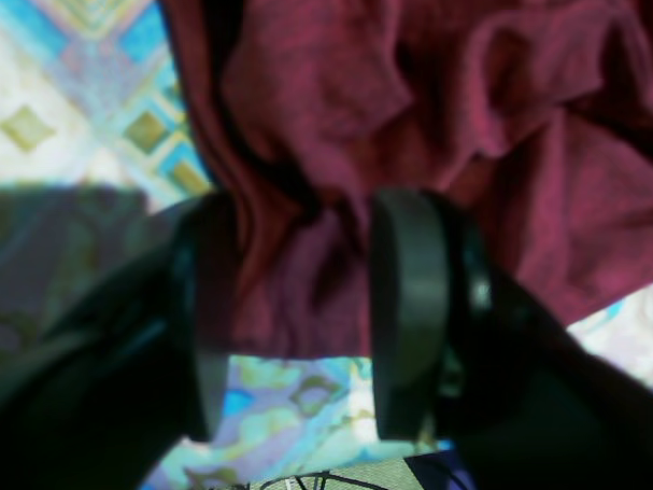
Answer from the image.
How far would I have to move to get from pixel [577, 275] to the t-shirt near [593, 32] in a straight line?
The distance separating pixel [577, 275] and the t-shirt near [593, 32] is roughly 5.6 centimeters.

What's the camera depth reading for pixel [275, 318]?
From the lens, pixel [275, 318] is about 12.6 centimeters away.

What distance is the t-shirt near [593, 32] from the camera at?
Looking through the camera, the t-shirt near [593, 32] is about 13.2 centimeters away.

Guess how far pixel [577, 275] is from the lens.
The camera is separated from pixel [577, 275] by 14.4 centimeters.

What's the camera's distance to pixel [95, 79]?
From the lens, pixel [95, 79] is about 11.8 centimeters away.

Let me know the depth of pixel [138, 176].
The camera depth at pixel [138, 176] is 12.4 centimeters.

